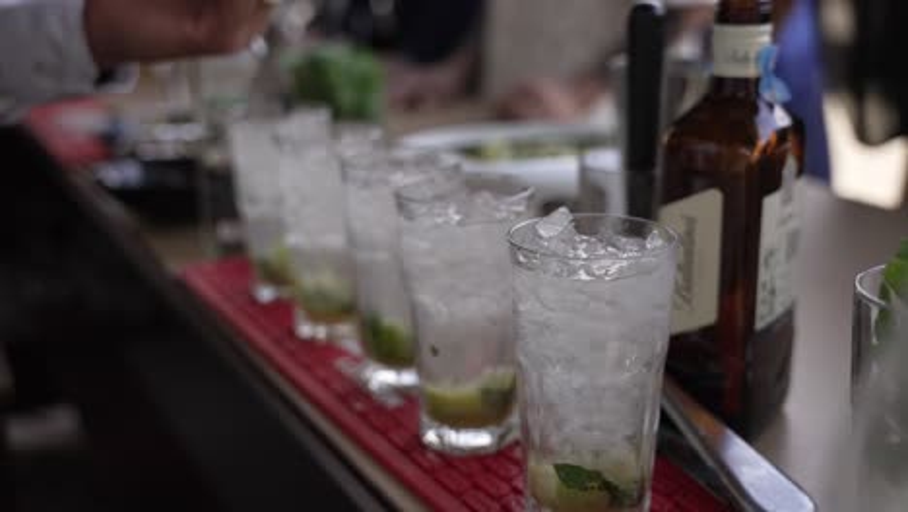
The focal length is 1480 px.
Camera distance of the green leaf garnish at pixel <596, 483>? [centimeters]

71.4

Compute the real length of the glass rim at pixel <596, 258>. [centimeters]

8.2

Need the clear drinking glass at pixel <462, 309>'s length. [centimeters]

15.0

